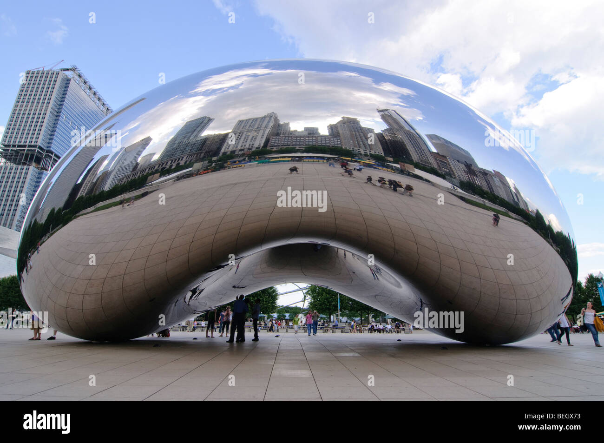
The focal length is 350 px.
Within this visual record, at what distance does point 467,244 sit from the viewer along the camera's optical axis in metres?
7.41

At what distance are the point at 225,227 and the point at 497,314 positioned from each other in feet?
21.9

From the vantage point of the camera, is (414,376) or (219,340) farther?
(219,340)

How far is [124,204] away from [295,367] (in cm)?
468

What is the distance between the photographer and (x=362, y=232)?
7.41 m

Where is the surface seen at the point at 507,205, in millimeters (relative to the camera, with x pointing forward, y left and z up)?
(7562, -4383, 337)

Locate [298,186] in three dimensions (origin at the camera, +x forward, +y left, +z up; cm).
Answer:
(703, 7, 69)

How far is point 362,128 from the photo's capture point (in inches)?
280

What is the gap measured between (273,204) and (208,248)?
1740 millimetres

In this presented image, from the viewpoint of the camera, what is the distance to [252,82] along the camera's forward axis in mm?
7641

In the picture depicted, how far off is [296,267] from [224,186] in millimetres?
5107

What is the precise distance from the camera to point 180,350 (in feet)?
29.3

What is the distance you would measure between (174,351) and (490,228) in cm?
777

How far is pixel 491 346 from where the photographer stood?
9.92 m

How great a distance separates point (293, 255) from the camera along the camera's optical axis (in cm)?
1071

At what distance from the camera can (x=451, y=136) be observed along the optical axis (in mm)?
7543

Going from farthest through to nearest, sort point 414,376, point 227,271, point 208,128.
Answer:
1. point 227,271
2. point 208,128
3. point 414,376

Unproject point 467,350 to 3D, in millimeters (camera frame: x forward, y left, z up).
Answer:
(9008, -4215, -3275)

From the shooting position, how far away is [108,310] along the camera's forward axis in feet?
27.3

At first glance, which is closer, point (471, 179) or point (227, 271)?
point (471, 179)
